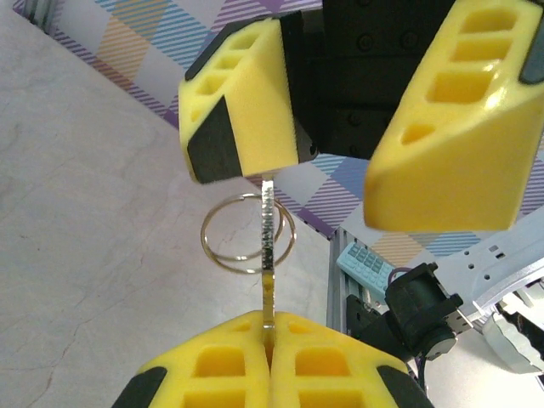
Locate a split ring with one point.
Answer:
(246, 242)

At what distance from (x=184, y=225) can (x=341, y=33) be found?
0.34 metres

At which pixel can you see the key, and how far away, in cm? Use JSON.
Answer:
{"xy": [269, 238], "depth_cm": 6.5}

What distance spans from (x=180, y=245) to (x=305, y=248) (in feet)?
0.80

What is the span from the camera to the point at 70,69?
0.55 meters

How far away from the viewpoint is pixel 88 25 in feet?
2.12

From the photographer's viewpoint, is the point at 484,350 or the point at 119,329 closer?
the point at 119,329

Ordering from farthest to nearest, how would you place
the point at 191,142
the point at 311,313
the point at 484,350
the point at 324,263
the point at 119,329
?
the point at 484,350 > the point at 324,263 > the point at 311,313 > the point at 119,329 > the point at 191,142

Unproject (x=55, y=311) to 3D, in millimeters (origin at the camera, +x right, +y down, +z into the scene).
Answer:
(-169, 85, 264)

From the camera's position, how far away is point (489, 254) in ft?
1.21

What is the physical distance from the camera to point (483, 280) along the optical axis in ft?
1.18

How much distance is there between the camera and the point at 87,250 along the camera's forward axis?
32.1cm

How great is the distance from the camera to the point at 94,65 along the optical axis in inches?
26.65

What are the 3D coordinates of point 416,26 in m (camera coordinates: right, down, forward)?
(0.051, -0.061, 0.112)

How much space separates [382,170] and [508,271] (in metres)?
0.37

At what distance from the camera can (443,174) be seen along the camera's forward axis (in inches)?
2.47

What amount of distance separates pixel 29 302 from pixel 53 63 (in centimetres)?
43.5

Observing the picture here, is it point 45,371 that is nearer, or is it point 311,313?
point 45,371

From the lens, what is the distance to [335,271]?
57.8 cm
